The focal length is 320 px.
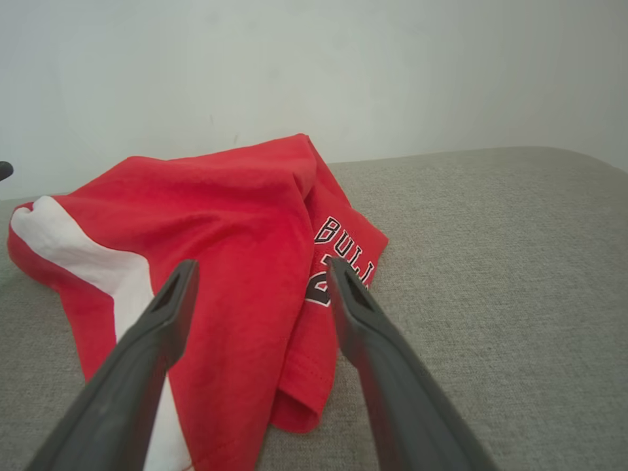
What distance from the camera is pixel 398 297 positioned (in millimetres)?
197

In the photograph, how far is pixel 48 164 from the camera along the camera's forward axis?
0.504 meters

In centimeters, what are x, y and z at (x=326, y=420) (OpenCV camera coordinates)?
(0.5, 8.3, 14.5)

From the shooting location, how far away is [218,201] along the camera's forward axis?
17.7cm

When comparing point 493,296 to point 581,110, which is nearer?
point 493,296

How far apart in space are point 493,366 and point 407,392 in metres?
0.124

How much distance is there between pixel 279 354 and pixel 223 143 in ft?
1.478

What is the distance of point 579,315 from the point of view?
18.6 centimetres

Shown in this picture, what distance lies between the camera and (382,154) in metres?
0.547

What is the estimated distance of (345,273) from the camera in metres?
0.097

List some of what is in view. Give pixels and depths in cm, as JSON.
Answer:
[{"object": "garment", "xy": [221, 215], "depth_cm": 16.7}]

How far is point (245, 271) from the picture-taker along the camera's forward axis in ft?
0.503

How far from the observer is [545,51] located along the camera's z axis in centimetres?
47.6

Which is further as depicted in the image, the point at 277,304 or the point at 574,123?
the point at 574,123

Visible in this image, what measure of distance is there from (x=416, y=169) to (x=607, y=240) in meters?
0.163

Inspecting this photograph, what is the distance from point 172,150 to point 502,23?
51.2 centimetres

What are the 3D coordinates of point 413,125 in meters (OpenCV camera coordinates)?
(0.153, -0.172, 0.525)

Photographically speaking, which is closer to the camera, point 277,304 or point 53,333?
point 277,304
